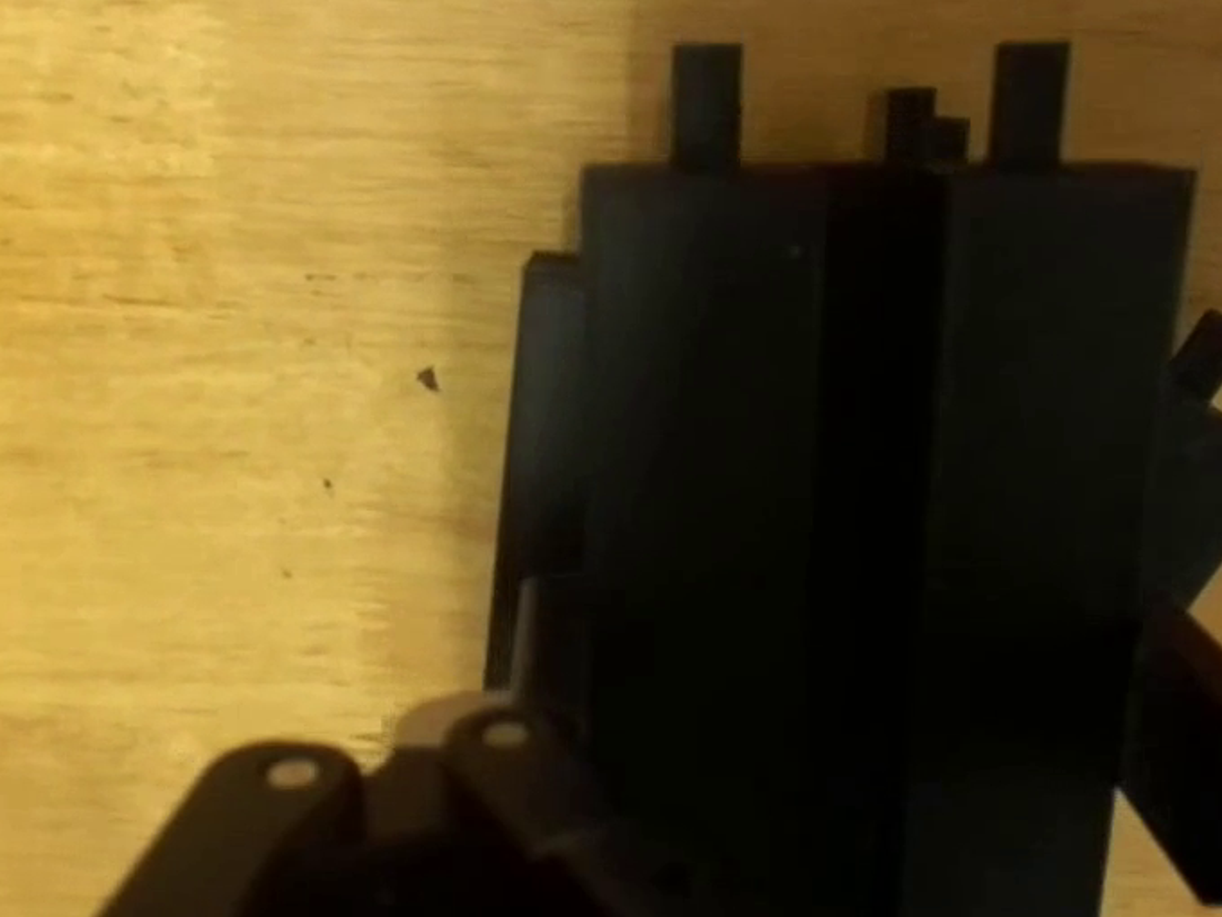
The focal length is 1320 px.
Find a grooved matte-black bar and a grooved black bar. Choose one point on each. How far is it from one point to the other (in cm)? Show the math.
Grooved matte-black bar: pixel (1064, 268), depth ≈ 14.0 cm
Grooved black bar: pixel (1023, 115), depth ≈ 14.6 cm
Offset in the image plane ≈ 1.8 cm
Depth offset = 14.6 - 14.0 = 0.6 cm
Distance = √(offset in the image plane² + depth offset²) = √(1.8² + 0.6²) = 1.9 cm
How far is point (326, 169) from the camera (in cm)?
22.7
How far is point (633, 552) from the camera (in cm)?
14.9
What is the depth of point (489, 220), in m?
0.229
